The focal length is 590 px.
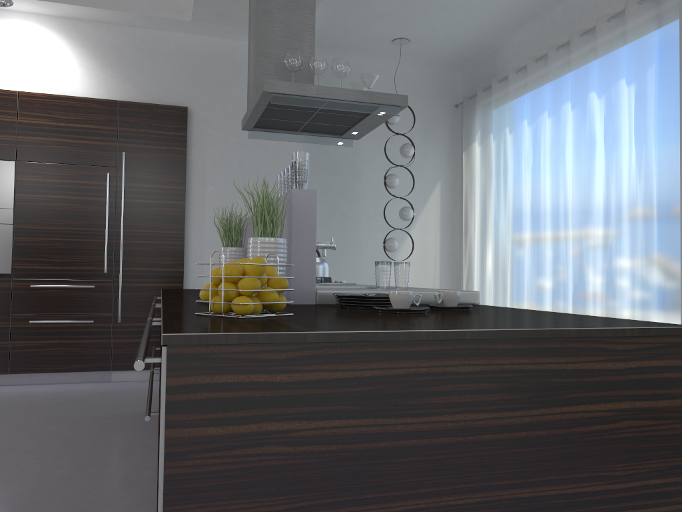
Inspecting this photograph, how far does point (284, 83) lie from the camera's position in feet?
11.4

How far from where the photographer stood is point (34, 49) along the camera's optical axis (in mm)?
5134

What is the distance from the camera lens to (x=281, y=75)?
375 centimetres

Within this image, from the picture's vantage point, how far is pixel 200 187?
5510 millimetres

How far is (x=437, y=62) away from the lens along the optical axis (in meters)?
6.98

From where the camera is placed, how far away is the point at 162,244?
17.5 ft

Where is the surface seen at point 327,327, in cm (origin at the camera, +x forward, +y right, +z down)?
(129, -3, 15)

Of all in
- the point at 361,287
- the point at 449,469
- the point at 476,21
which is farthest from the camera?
the point at 476,21

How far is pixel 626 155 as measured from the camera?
15.1ft

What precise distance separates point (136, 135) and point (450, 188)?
3723 millimetres

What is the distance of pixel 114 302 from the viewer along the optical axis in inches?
205

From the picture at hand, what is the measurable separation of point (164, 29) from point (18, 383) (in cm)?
337

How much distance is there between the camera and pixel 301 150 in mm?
5801

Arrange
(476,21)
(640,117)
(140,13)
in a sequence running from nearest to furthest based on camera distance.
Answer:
(640,117) < (140,13) < (476,21)

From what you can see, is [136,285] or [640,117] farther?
[136,285]

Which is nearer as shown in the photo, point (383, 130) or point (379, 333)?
point (379, 333)

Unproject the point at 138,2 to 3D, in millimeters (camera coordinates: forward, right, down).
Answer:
(5108, -1754, -2191)

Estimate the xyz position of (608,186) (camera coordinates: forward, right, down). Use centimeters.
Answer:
(473, 214, -56)

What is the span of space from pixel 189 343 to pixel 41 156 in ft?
15.4

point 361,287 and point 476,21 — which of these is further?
point 476,21

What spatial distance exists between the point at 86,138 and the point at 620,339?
4.92 m

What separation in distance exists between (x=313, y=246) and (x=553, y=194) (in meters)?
3.74

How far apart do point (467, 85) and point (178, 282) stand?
165 inches
